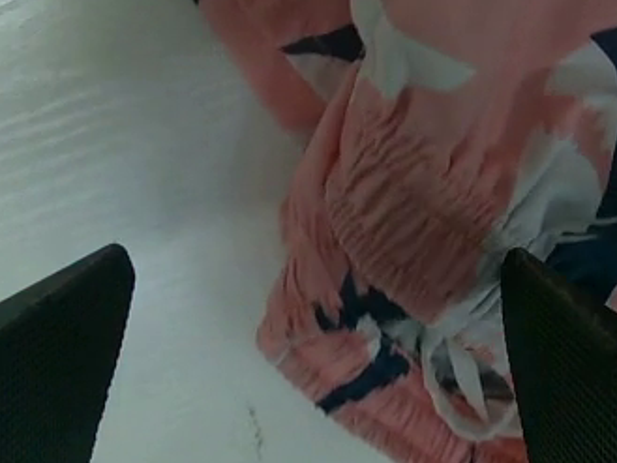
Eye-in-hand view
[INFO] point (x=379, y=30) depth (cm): 12
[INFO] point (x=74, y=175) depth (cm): 19
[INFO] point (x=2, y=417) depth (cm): 10
